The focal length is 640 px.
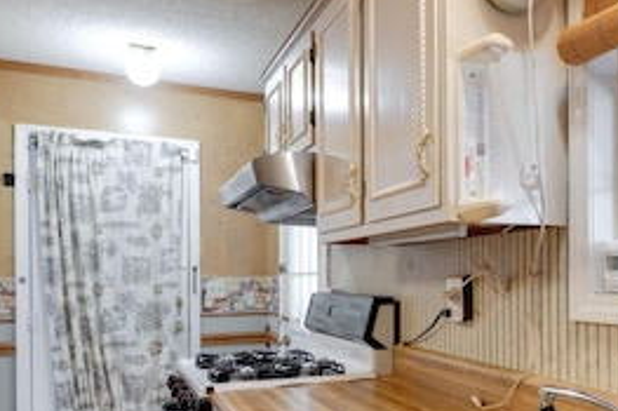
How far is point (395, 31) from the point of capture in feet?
5.46

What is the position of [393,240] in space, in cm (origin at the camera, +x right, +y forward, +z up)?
(28, 207, -12)

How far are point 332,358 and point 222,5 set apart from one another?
1.51m

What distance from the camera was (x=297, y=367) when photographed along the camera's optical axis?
2.40m

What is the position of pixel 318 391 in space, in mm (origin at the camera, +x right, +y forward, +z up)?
(38, 1954, -571)

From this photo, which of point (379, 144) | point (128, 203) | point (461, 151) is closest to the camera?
point (461, 151)

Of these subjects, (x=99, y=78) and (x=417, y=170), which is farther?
(x=99, y=78)

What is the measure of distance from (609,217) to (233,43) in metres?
2.38

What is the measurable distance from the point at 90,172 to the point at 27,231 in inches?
17.0

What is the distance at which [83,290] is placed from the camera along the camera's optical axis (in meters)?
3.77

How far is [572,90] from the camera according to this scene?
1345mm

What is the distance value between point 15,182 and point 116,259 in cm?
60

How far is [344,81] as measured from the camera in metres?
2.07

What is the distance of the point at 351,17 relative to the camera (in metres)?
1.98

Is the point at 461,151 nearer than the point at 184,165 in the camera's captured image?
Yes

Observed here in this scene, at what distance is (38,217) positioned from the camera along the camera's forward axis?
379 centimetres

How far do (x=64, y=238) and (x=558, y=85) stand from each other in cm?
303

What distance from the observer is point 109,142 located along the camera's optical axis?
12.8 ft

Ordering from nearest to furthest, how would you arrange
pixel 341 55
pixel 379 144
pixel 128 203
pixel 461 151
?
pixel 461 151
pixel 379 144
pixel 341 55
pixel 128 203

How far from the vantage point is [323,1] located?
7.75 feet

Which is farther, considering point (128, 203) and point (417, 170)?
point (128, 203)

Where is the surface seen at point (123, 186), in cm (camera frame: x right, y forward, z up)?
(-95, 390, 7)

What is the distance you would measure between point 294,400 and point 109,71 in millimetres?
2681
